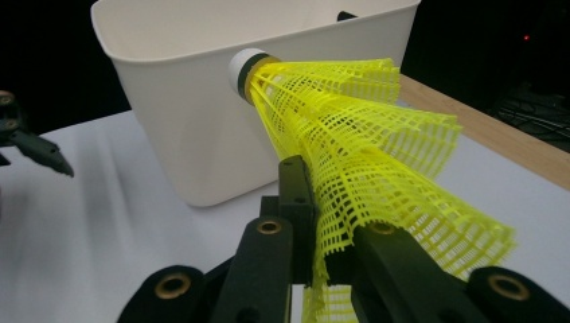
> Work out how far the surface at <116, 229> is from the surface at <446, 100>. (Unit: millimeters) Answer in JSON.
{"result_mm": 451}
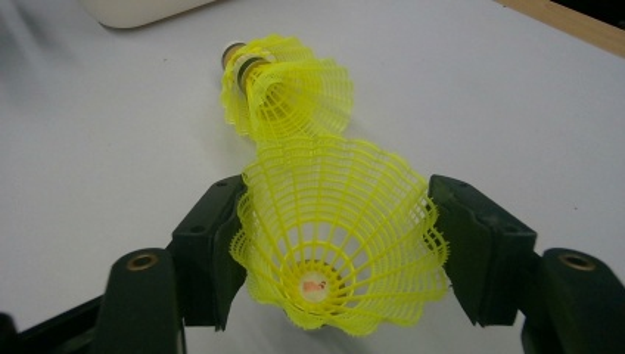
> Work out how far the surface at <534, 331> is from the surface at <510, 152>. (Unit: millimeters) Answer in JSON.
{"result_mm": 171}
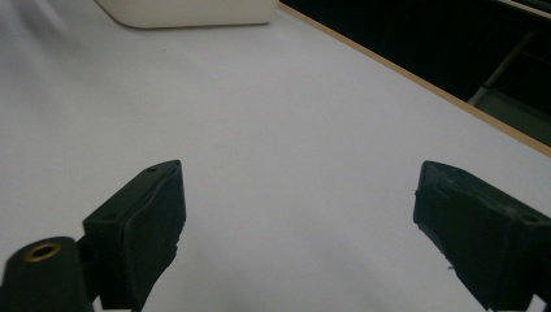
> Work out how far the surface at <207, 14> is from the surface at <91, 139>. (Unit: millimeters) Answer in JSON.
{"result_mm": 247}
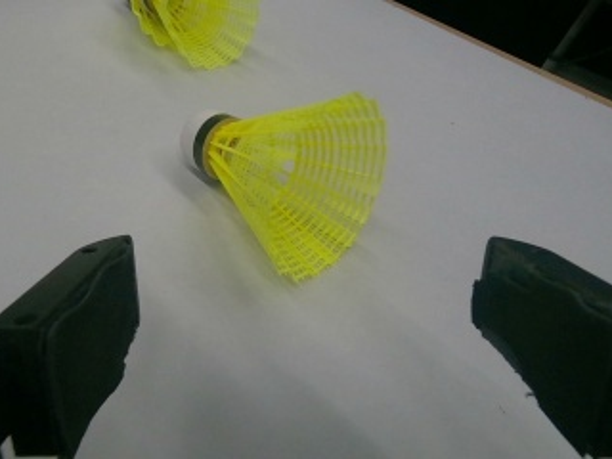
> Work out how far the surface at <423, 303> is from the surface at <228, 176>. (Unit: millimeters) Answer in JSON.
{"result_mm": 87}
